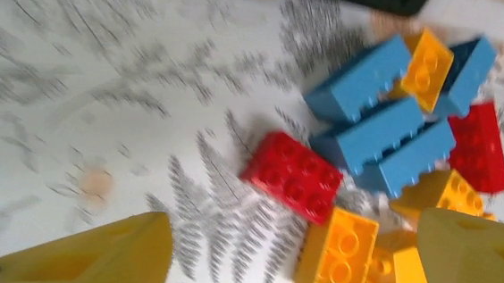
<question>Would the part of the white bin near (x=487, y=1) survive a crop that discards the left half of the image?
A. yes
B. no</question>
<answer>A</answer>
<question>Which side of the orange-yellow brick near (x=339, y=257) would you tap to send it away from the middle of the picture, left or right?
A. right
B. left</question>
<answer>B</answer>
